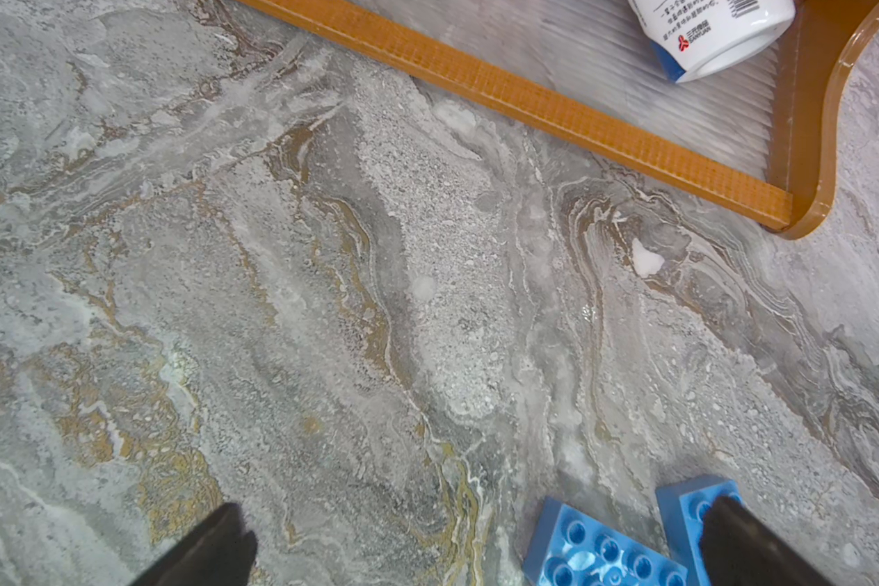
Is the blue brick near 615,580 at a distance of less than 7.5 inches from the tips of the gripper fingers? (Y/N)
=> Y
